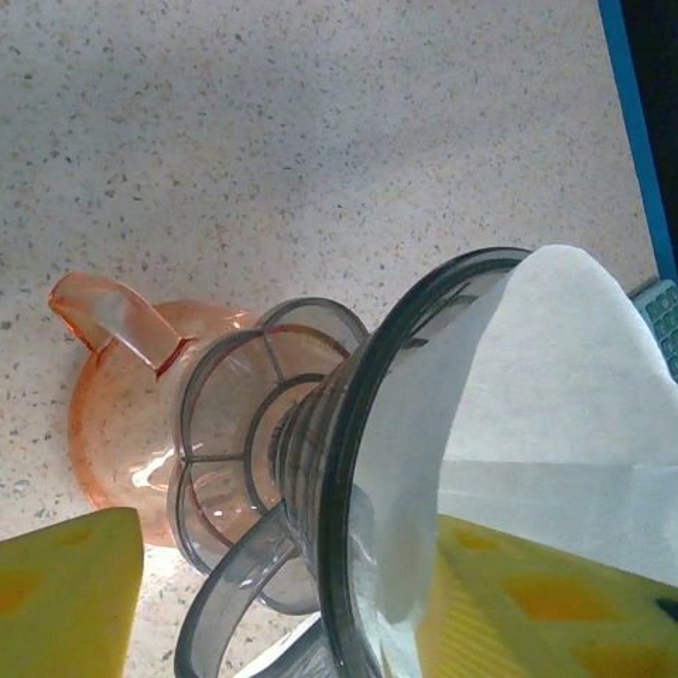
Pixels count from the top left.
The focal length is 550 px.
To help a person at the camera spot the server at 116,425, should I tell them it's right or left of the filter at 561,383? left
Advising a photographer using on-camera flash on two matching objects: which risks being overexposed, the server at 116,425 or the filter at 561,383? the filter
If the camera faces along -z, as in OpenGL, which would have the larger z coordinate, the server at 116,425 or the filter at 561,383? the filter
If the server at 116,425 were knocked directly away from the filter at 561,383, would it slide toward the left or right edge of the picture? left
